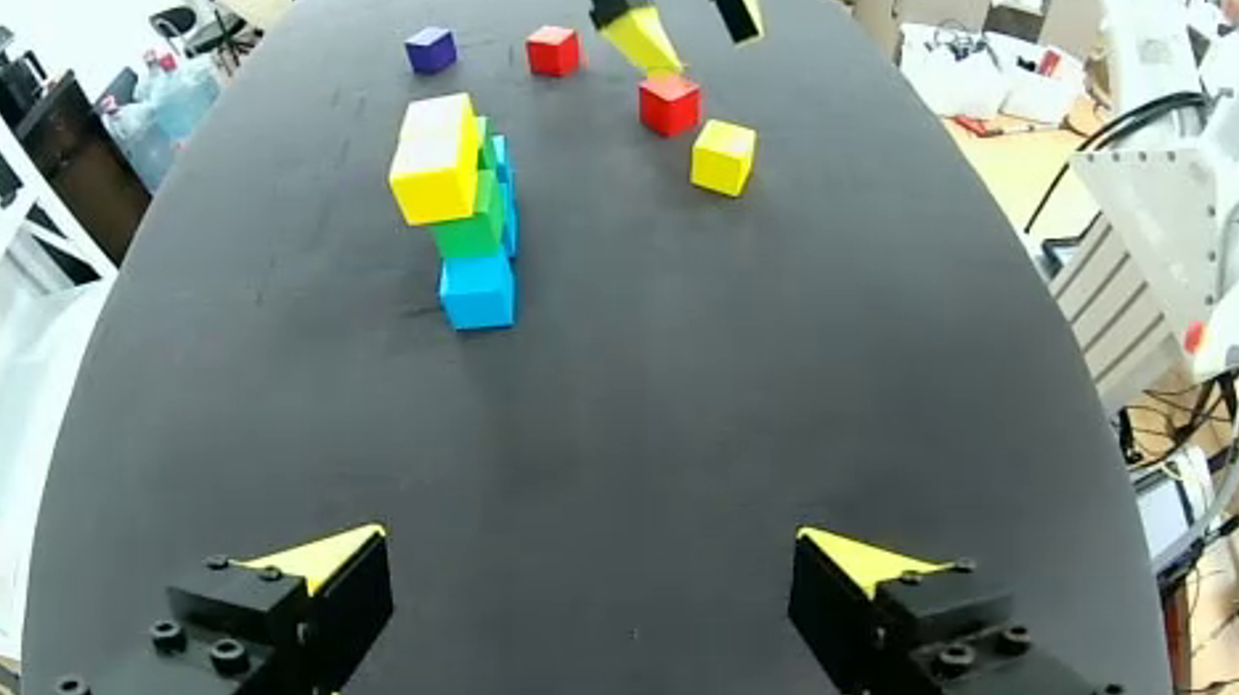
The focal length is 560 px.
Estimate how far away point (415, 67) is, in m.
0.437
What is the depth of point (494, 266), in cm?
26.5
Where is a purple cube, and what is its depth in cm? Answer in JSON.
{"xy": [431, 49], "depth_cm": 41.5}
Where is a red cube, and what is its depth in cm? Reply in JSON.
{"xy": [553, 49], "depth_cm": 39.4}
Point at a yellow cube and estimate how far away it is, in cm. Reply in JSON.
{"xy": [725, 149], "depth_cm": 30.2}
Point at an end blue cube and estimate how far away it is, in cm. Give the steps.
Pixel: (476, 287)
Endpoints: (441, 295), (513, 290)
Size in pixels = sqrt((513 - 441)^2 + (295 - 290)^2) = 72 px
Real size: about 3.5 cm
Distance from the camera = focal length * real size / size in pixels = 560 * 3.5 / 72 = 27.2 cm
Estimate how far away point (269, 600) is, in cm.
6.4
